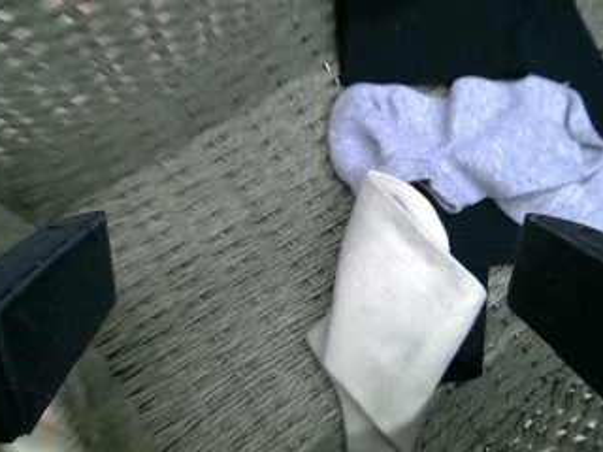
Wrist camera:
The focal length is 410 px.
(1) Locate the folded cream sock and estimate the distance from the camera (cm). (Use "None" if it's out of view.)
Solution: (396, 319), 18.9 centimeters
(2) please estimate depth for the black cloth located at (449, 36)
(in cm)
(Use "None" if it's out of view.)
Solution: 24.2 centimeters from the camera.
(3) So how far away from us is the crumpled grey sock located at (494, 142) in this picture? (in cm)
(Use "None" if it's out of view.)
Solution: Around 21.5 centimeters.
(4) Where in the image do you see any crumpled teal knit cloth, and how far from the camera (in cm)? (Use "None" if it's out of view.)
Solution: None
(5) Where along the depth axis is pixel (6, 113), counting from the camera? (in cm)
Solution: I'd estimate 17.6 centimeters.
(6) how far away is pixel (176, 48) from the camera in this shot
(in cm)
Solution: Roughly 21.0 centimeters from the viewpoint.
